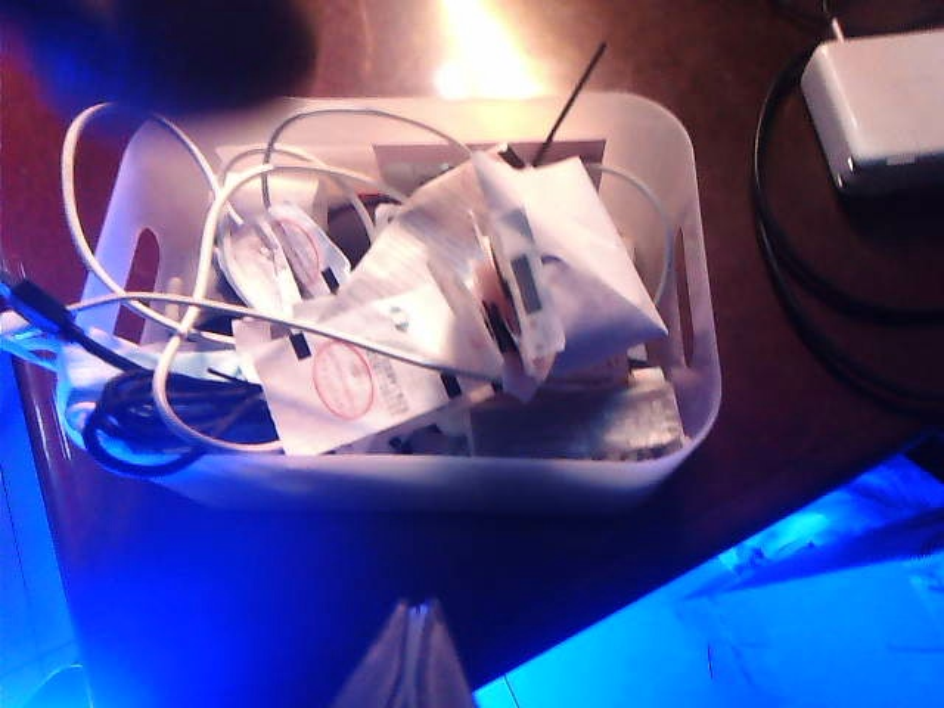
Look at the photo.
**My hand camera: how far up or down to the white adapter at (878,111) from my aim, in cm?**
Jog 1.0 cm up.

